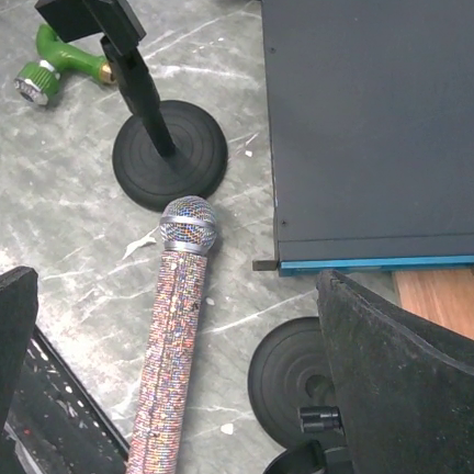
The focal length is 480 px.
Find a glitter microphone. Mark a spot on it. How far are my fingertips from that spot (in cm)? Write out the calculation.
Where the fingertips would meet: at (174, 278), depth ~ 14.9 cm
Glitter microphone: at (185, 225), depth ~ 39.4 cm
Forward = object depth - fingertip depth = 39.4 - 14.9 = 24.5 cm
Right of the fingertips ~ 0.0 cm
Down from the fingertips ~ -1.3 cm
Total distance = sqrt(forward**2 + right**2 + down**2) = sqrt(24.5**2 + 0.0**2 + (-1.3)**2) = 24.5 cm
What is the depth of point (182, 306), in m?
0.39
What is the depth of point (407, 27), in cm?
39.9
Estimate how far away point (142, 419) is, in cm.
37.1
